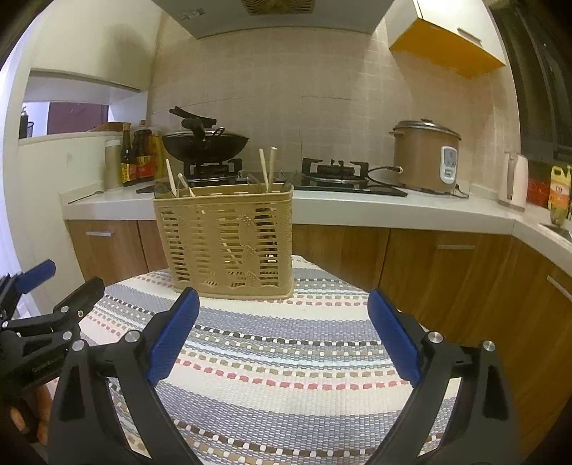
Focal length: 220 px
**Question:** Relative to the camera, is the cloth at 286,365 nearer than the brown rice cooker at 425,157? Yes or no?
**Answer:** Yes

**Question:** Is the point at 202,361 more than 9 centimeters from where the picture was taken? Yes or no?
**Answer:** Yes

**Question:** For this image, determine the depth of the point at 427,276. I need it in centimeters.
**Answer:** 46.7 centimeters

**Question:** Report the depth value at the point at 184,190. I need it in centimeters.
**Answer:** 31.1 centimeters

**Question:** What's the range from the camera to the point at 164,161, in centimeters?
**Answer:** 96.2 centimeters

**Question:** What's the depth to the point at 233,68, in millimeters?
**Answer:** 808 millimeters

